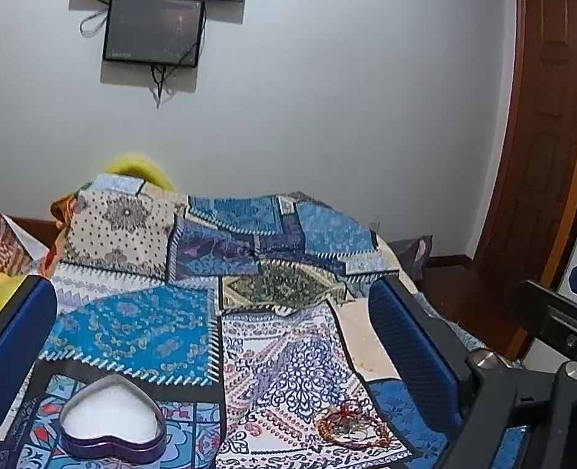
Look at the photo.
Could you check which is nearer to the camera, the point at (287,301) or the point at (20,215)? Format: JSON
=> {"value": "point at (287,301)"}
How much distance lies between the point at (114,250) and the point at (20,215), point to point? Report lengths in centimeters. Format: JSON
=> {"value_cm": 115}
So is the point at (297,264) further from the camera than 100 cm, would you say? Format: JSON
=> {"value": false}
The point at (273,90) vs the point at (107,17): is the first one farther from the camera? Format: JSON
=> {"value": true}
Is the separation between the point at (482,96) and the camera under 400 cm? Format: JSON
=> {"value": true}
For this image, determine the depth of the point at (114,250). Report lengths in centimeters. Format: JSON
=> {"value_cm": 69}
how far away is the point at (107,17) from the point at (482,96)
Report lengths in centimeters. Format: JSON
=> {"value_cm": 207}
